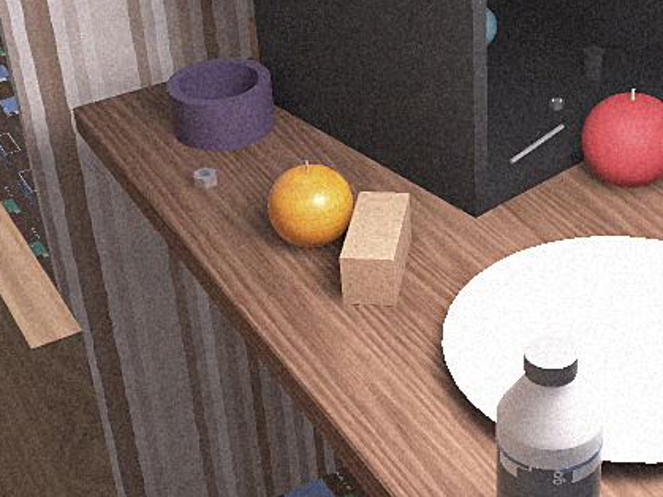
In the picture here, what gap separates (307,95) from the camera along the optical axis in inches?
49.42

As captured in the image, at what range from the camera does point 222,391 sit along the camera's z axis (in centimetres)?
188.6

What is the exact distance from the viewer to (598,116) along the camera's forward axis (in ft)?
3.649

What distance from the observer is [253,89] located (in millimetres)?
1238

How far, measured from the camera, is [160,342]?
179.2 centimetres

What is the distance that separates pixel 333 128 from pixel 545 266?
29.7cm

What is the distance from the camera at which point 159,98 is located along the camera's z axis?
1.339m

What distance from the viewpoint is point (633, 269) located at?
3.358ft

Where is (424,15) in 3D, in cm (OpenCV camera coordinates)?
(7.5, -18.7, 106.2)

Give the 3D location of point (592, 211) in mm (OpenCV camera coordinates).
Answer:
(220, -31, 1115)

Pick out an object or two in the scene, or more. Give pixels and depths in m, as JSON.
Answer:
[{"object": "box", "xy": [375, 249], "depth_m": 1.011}, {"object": "plate", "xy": [640, 341], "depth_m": 0.962}, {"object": "cap", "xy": [592, 64], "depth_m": 1.268}]

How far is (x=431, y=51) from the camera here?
107.4 cm
